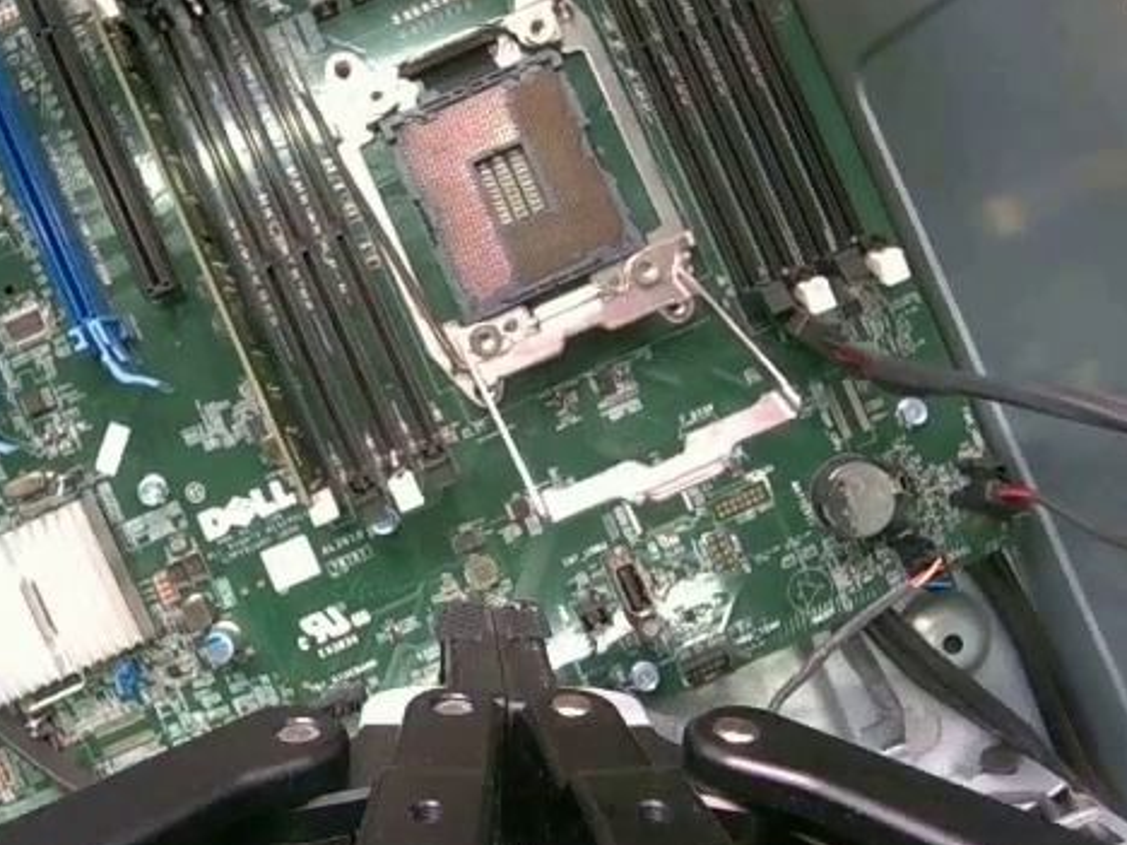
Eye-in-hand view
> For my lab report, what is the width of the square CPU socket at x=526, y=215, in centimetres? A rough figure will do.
Maybe 5cm.
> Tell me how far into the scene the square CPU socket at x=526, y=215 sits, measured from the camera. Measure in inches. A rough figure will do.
Its depth is about 10in.
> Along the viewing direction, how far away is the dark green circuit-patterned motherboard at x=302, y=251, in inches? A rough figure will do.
Somewhere near 10in.
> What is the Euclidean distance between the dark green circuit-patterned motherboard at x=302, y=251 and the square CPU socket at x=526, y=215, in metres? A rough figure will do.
Somewhere around 0.06m.
